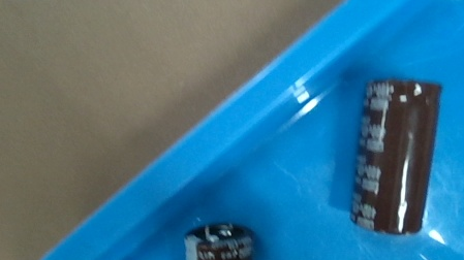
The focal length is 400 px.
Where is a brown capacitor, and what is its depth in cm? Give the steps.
Location: (400, 116)
Opposite edges: (384, 231), (404, 82)
Span in the image = sqrt((404 - 384)^2 + (231 - 82)^2) = 150 px
Actual span: about 5.9 cm
Distance from the camera = focal length * actual span / span in the image = 400 * 5.9 / 150 = 15.7 cm
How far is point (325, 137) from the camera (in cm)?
18.2
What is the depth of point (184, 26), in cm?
17.6
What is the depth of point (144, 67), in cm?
17.9
